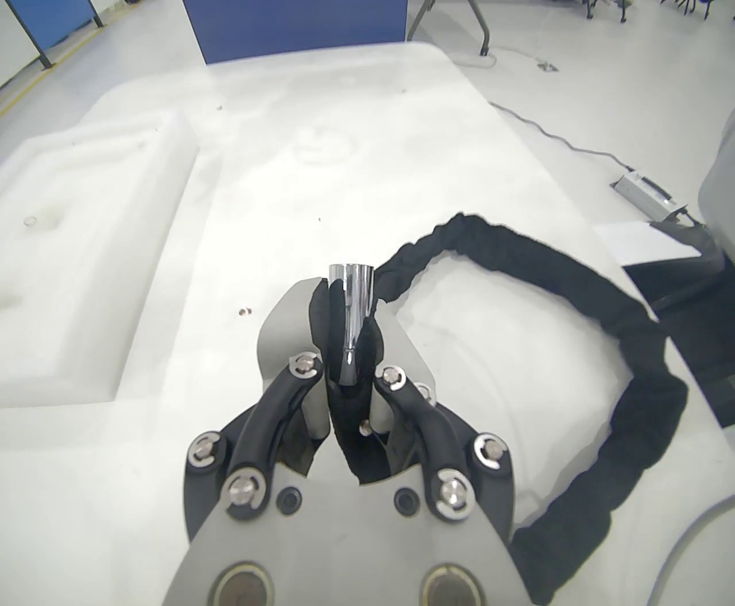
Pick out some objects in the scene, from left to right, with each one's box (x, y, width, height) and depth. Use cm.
blue partition panel: [184, 0, 223, 63], 47.8 cm
small metal screw: [228, 477, 29, 29], 5.8 cm
small metal screw: [295, 355, 19, 19], 8.6 cm
small metal screw: [382, 367, 19, 18], 8.6 cm
small metal screw: [440, 479, 27, 31], 5.8 cm
small metal screw: [483, 439, 22, 22], 7.2 cm

